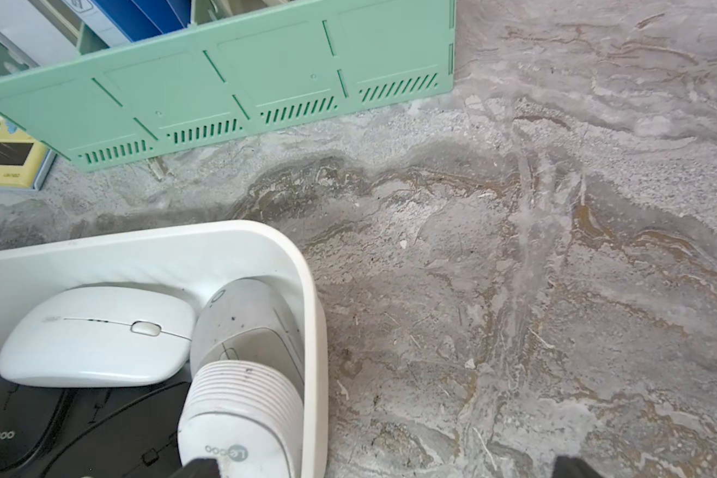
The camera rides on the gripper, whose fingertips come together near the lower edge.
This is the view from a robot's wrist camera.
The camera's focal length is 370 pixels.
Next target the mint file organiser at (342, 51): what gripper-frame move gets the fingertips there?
left 3.4 cm; up 10.0 cm; forward 22.2 cm

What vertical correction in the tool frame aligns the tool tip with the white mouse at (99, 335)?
down 4.6 cm

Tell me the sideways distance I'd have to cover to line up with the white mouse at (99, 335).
left 17.8 cm

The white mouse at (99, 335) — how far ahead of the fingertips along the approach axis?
~11.9 cm

